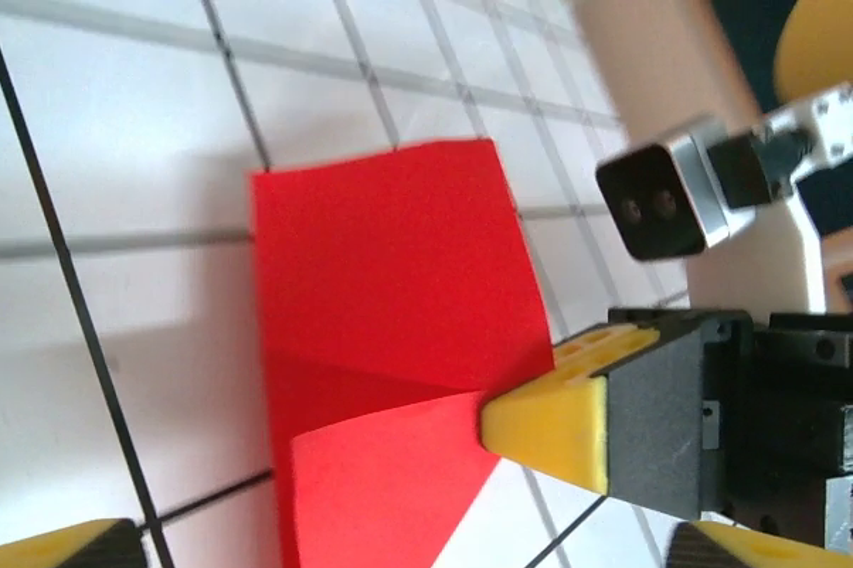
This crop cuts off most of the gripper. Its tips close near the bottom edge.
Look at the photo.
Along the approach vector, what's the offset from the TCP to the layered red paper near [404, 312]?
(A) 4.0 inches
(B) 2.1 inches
A
